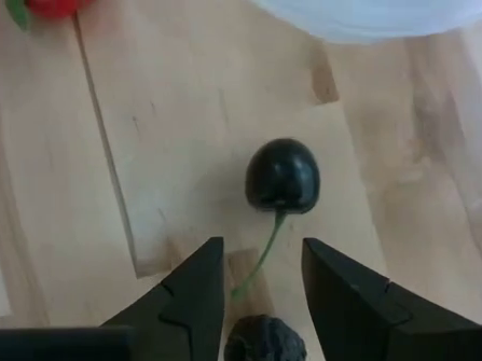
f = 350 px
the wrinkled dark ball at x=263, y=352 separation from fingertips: 0.03 metres.
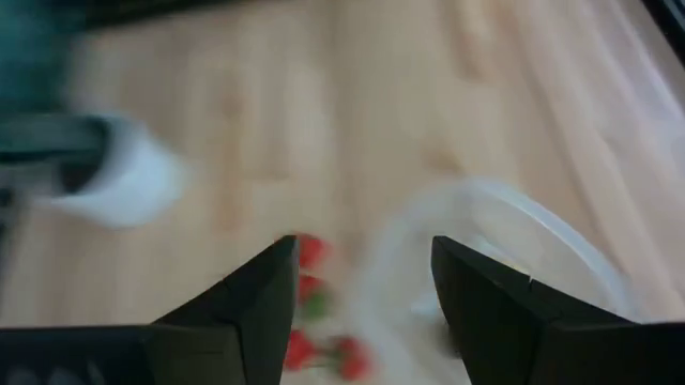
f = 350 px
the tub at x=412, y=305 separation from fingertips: 0.20 metres.
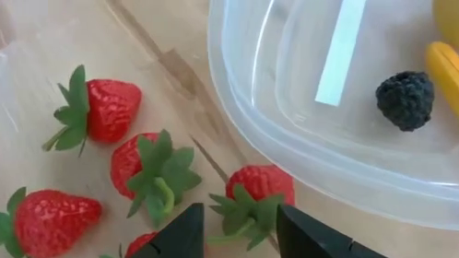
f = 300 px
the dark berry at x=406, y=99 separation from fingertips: 0.09 metres.
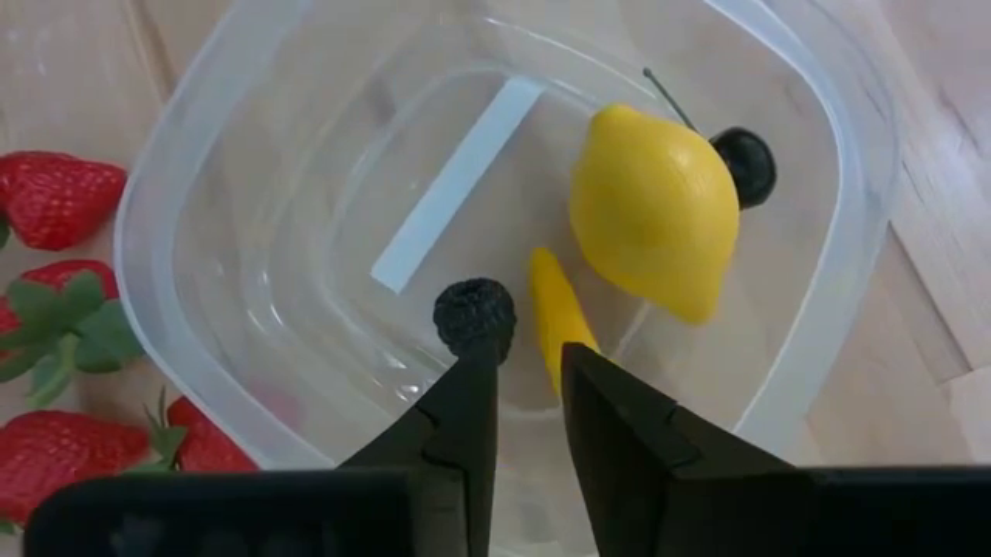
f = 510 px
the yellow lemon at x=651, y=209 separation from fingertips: 0.05 metres.
